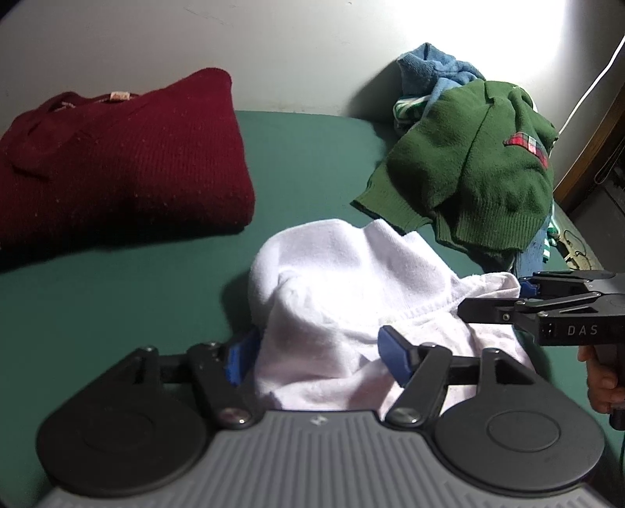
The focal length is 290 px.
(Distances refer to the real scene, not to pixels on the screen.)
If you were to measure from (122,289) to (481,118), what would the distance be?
1.258 ft

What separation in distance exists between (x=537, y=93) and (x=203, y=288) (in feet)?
2.814

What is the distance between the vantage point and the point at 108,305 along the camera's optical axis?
0.147m

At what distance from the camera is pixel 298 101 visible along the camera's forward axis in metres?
0.381

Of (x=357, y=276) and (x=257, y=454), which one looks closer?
(x=257, y=454)

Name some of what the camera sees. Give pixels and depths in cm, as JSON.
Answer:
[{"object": "crumpled white garment", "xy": [332, 274], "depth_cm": 17.8}, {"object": "folded dark red sweater", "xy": [117, 156], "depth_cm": 14.4}, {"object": "green sweater", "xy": [481, 168], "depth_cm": 26.1}, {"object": "green cover", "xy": [117, 305], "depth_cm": 14.9}]

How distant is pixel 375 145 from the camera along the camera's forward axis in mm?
384

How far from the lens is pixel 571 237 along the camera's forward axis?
2.644ft

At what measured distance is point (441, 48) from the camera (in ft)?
1.205

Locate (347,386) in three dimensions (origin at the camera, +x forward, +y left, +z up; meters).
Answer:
(0.131, -0.012, -0.061)

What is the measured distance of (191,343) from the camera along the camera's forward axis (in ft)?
0.503

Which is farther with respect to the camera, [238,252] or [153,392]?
[238,252]

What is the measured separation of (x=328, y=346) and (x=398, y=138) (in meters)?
0.394

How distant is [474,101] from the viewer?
0.288m

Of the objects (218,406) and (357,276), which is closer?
(218,406)

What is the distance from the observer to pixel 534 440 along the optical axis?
0.042m

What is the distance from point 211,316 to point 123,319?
58 millimetres

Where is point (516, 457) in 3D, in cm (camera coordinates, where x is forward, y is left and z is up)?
(4.0, -4.1, -4.1)
